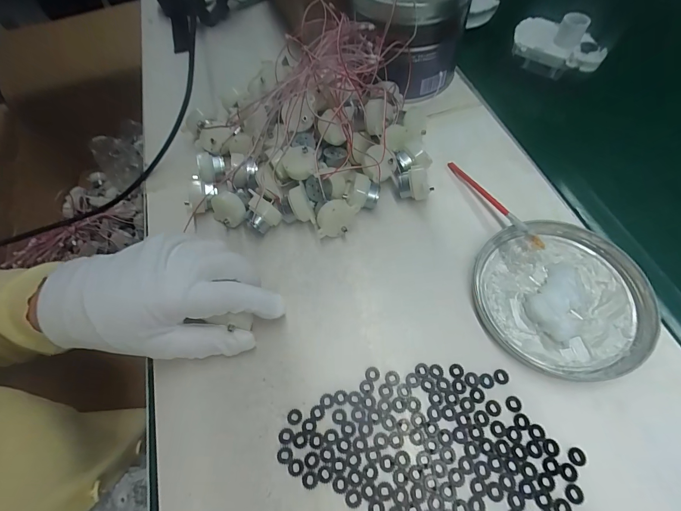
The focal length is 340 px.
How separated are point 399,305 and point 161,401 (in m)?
0.193

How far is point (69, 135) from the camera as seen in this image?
56.9cm

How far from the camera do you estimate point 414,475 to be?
21.9 cm

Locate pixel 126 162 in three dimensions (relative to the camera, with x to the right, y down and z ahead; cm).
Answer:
(-35.8, -15.6, 56.1)

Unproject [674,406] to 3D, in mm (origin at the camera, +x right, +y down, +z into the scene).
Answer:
(227, 103, 228)

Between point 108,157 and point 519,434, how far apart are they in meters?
0.665

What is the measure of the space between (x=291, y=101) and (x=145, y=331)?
23.1 cm

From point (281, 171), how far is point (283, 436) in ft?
0.731

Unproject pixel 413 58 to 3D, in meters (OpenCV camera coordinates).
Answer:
(0.077, -0.207, 0.353)

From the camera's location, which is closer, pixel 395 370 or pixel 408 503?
pixel 408 503

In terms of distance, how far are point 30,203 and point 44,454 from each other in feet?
1.417

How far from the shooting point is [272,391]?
9.77 inches

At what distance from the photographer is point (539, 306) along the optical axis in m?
0.262

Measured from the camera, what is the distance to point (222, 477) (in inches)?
8.75

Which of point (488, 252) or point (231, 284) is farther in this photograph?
point (488, 252)

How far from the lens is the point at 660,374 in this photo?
0.234m

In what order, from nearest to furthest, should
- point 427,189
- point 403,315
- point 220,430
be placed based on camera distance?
point 220,430
point 403,315
point 427,189

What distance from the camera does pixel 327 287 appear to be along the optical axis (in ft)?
0.942

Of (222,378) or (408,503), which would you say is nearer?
(408,503)

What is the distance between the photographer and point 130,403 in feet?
1.152

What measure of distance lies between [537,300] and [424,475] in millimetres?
156

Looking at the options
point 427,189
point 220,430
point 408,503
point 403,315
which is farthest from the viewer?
point 427,189

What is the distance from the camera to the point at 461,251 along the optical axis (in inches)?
11.53
